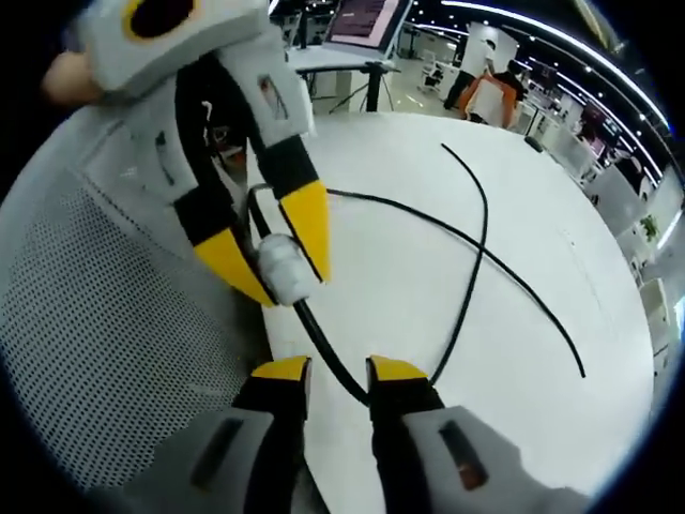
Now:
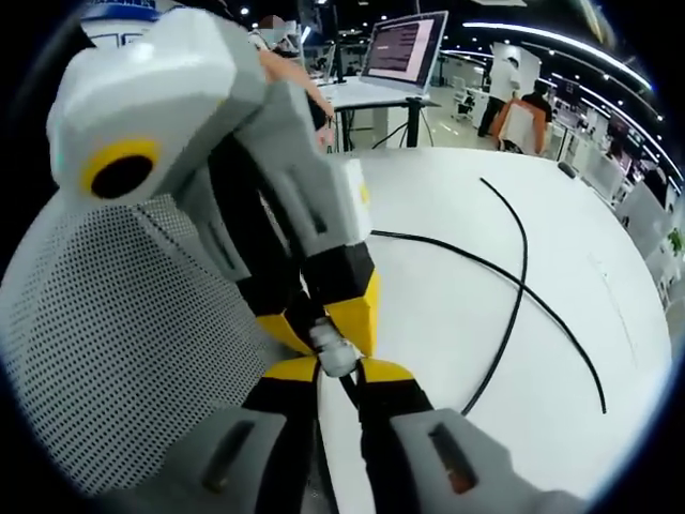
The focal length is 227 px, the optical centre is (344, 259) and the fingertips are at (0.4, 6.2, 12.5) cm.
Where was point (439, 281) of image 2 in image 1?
[395, 241]
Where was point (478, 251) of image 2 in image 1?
[437, 213]
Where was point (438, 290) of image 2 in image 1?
[394, 250]
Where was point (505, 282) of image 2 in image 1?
[464, 244]
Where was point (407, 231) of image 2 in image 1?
[363, 192]
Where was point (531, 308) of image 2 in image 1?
[492, 271]
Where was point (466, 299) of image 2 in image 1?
[423, 259]
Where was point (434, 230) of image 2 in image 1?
[391, 192]
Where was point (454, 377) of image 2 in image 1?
[416, 339]
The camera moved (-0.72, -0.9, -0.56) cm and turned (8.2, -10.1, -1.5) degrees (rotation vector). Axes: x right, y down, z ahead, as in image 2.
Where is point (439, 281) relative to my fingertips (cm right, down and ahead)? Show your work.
Match in image 1: (395, 241)
Lens distortion: small
With the camera's turn undone = (395, 241) rotated by (-8.2, 10.1, 1.5) degrees = (439, 275)
Parallax in y = 275 - 281 = -6 px, too small to triangulate
Estimated depth ≈ 25.8 cm
Right of the camera ≈ 11.6 cm
Down from the camera ≈ 2.6 cm
Offset = (right, down, depth) - fingertips = (11.6, 2.6, 25.8) - (0.4, 6.2, 12.5) = (11.2, -3.6, 13.3) cm
Between the fingers? no
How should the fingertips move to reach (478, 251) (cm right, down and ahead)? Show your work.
Match in image 1: (437, 213)
Lens distortion: too large to triangulate
Estimated depth ≈ 28.6 cm
Right of the camera ≈ 19.5 cm
Down from the camera ≈ -1.2 cm
Offset = (right, down, depth) - fingertips = (19.5, -1.2, 28.6) - (0.4, 6.2, 12.5) = (19.1, -7.4, 16.1) cm
Between the fingers? no
